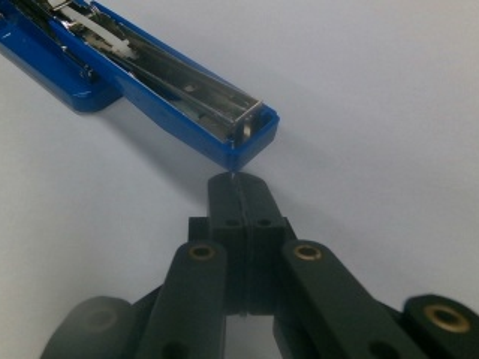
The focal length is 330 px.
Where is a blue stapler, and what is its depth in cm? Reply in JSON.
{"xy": [93, 57], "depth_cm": 13.6}
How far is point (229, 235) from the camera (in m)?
0.077
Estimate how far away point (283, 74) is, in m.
0.173
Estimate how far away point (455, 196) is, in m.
0.132
